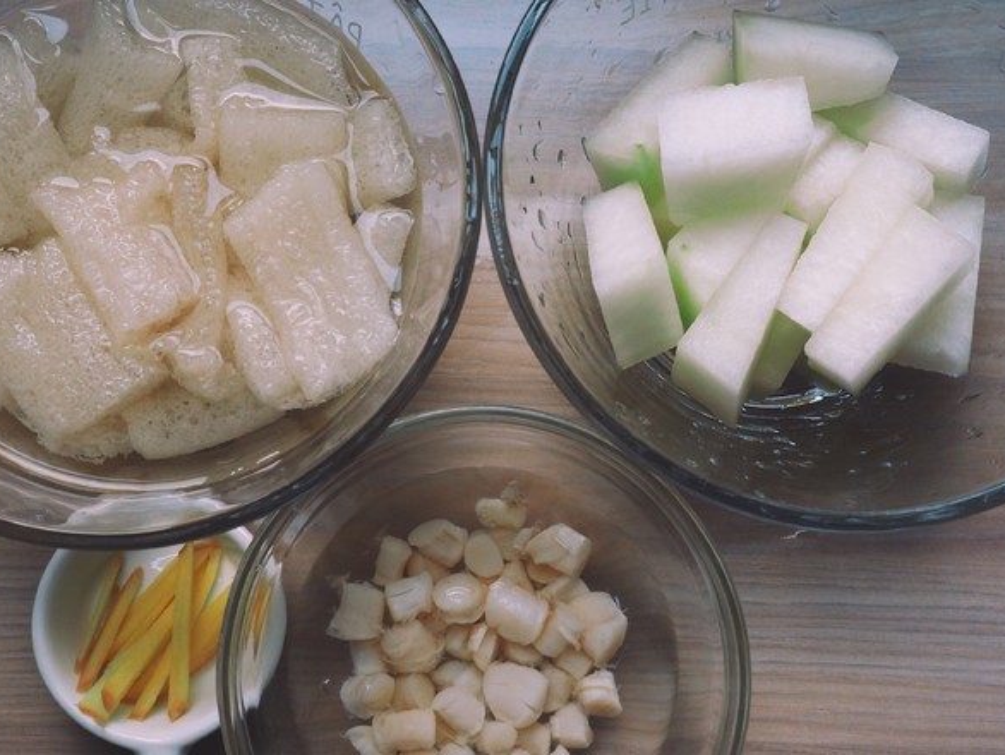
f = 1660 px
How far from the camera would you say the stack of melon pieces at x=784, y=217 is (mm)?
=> 476 millimeters
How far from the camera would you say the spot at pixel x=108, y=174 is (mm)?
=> 480 millimeters
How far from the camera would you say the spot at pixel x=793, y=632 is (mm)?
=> 530 millimeters
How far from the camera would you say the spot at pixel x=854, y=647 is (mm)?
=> 532 millimeters
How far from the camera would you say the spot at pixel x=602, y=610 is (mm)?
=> 521 millimeters
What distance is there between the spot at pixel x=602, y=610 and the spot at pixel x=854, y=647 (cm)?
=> 8.4 centimeters
